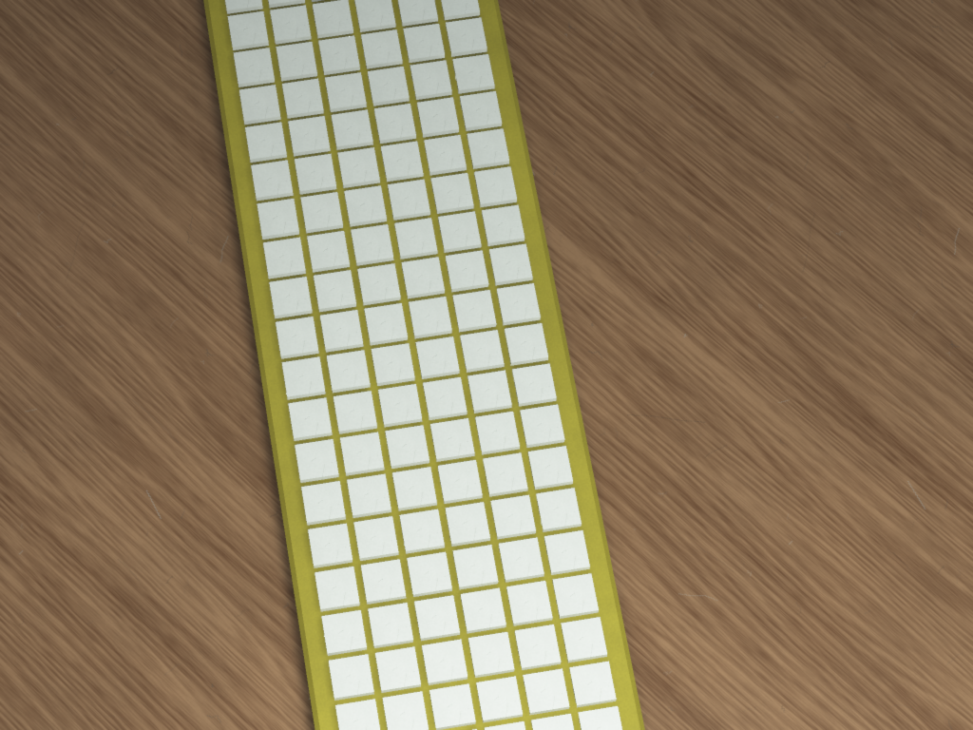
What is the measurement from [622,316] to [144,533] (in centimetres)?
22.5

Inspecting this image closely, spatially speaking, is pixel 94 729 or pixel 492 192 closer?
pixel 94 729

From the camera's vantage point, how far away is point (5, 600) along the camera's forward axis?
3.854 feet

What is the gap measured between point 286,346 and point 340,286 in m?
0.036

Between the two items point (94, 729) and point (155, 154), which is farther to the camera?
point (155, 154)

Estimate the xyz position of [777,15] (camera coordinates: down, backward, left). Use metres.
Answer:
(-0.158, -1.293, -0.132)

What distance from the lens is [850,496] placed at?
119.7 cm

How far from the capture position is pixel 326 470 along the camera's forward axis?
1.181m

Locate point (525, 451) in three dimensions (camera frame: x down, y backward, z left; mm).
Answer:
(36, -1189, -16)

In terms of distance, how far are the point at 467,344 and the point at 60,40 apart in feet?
0.793

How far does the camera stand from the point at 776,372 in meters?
1.220

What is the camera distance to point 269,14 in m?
1.274

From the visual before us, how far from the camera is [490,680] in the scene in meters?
1.148

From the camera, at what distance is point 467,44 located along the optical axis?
1.265 meters

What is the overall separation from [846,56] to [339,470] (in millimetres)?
305

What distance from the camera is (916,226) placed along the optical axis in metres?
1.250

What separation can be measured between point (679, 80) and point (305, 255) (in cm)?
19.0

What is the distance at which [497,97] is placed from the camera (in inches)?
49.52

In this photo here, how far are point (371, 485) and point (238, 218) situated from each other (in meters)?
0.139

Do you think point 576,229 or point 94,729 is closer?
point 94,729

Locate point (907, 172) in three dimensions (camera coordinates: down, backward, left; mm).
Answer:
(-85, -1261, -186)
